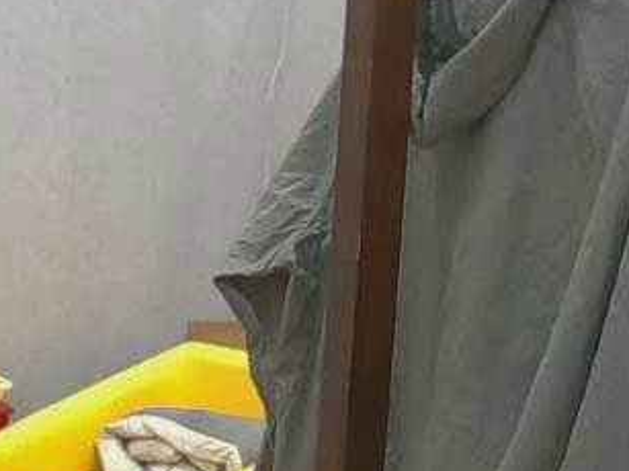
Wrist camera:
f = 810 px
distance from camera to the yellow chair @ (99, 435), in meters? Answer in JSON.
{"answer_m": 2.0}

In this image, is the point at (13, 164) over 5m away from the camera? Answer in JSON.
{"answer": false}

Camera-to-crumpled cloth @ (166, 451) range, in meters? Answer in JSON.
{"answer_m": 1.9}

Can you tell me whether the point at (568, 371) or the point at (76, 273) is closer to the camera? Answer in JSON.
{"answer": "point at (568, 371)"}

